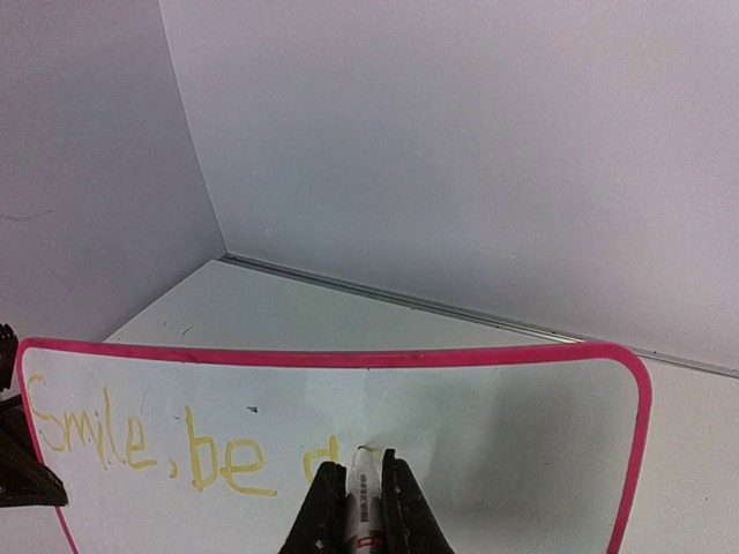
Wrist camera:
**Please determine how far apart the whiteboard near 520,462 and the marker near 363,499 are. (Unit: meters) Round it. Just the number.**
0.09

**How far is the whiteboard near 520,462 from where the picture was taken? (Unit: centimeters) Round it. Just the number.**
13

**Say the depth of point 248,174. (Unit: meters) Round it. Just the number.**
0.71

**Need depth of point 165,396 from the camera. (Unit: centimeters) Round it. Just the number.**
16

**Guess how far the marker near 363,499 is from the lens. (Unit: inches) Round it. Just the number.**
3

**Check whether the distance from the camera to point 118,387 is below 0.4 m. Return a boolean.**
true

